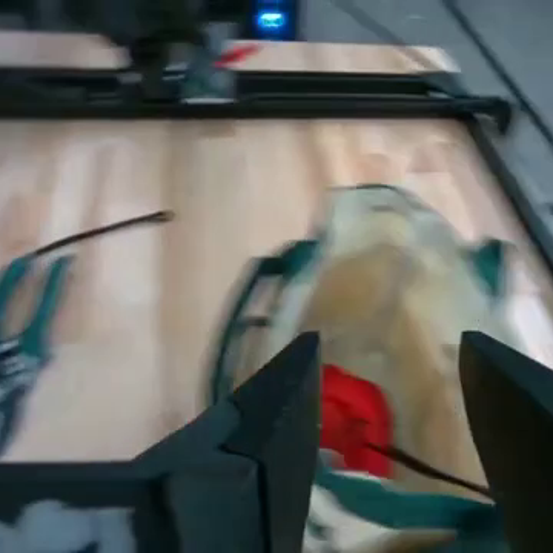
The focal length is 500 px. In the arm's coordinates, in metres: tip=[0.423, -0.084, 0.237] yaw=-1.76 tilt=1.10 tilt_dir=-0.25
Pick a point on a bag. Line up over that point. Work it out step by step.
Bag: pixel (381, 284)
Where the gripper would land: (347, 527)
Error right in the picture ≈ 0.024 m
Error up in the picture ≈ 0.158 m
Picture right, in the arm's axes = (cos(yaw), sin(yaw)) = (cos(-1.76), sin(-1.76)) = (-0.188, -0.982)
Picture up, in the arm's axes = (-sin(yaw), cos(yaw)) = (0.982, -0.188)
Move = error right × picture right + error up × picture up = 0.024 × (-0.188, -0.982) + 0.158 × (0.982, -0.188) = (0.151, -0.053) m
New position = tip + move = (0.423, -0.084) + (0.151, -0.053) = (0.574, -0.137) m
Distance to move = √(0.151² + (-0.053)²) = 0.160 m
Lined up already (within 0.02 m)? 0.160 ≥ 0.02, so no
